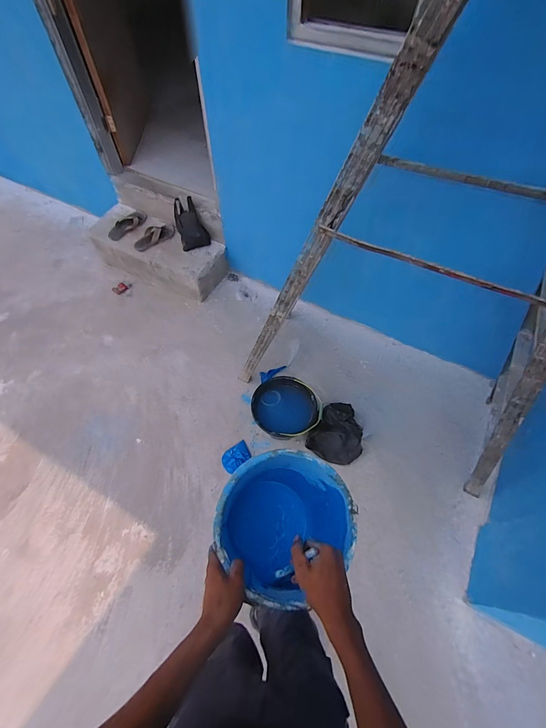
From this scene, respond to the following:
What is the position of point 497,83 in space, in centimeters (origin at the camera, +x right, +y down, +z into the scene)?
(59.2, -73.9, 86.5)

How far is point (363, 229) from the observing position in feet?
4.507

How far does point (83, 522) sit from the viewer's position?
1.365 meters

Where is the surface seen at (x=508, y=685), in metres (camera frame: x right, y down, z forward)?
(0.809, 1.104, 1.137)

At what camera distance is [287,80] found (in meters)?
1.257

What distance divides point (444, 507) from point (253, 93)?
6.121 feet

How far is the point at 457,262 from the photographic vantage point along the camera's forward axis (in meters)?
1.349

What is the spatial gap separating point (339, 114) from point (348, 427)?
1275 millimetres

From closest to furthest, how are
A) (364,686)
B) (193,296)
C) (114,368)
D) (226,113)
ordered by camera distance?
1. (364,686)
2. (226,113)
3. (114,368)
4. (193,296)

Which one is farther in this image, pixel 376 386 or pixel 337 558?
pixel 376 386

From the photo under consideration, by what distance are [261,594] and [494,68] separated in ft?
4.338

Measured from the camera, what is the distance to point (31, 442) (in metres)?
1.530

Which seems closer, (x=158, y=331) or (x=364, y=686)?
(x=364, y=686)

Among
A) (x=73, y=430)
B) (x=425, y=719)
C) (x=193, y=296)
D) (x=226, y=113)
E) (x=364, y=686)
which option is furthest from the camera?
(x=193, y=296)

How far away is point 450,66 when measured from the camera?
2.979 feet

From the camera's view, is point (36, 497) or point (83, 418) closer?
point (36, 497)

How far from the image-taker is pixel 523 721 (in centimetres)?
109.8

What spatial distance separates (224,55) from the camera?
48.47 inches

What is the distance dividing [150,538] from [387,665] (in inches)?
38.33

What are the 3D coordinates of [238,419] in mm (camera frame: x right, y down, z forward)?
(-164, 266, 1587)

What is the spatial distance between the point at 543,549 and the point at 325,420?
81.9 cm

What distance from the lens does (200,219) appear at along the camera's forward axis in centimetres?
181.9

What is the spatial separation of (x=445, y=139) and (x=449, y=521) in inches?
55.46
